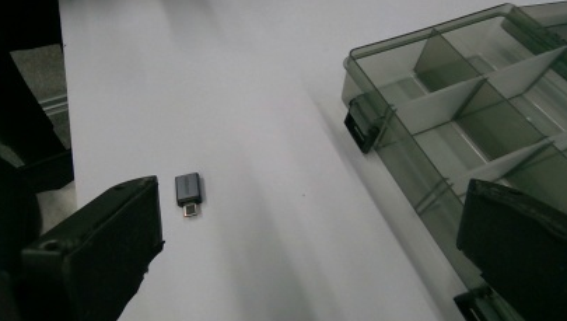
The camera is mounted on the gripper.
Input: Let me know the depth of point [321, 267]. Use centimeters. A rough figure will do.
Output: 17
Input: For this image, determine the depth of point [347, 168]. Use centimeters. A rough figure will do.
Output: 20
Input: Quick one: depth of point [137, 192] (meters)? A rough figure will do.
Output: 0.08
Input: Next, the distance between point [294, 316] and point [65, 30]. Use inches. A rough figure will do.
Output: 12
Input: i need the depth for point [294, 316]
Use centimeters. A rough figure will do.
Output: 15
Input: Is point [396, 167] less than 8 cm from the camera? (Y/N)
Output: N
